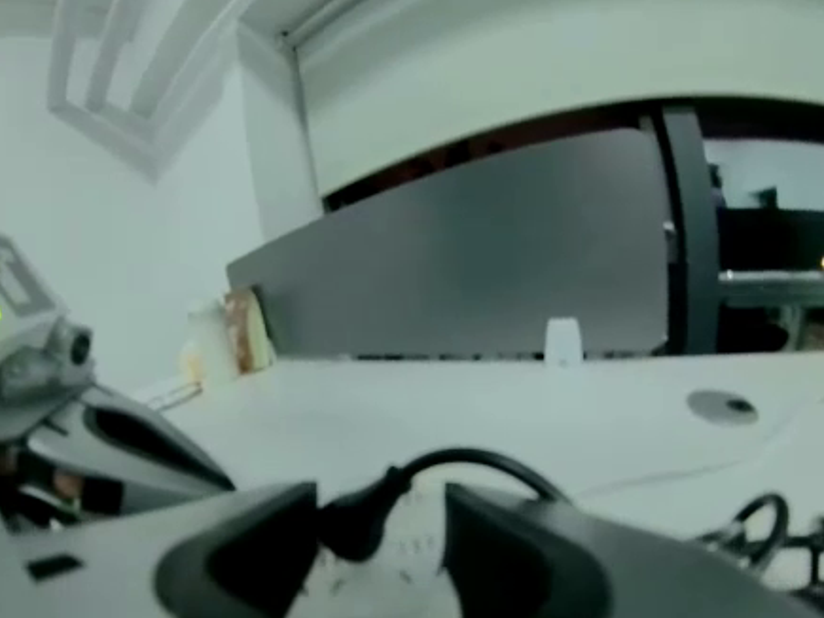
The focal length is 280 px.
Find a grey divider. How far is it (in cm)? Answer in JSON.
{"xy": [459, 262], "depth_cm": 33.8}
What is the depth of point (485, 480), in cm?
17.1
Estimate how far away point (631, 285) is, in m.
0.235
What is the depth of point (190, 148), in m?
0.792
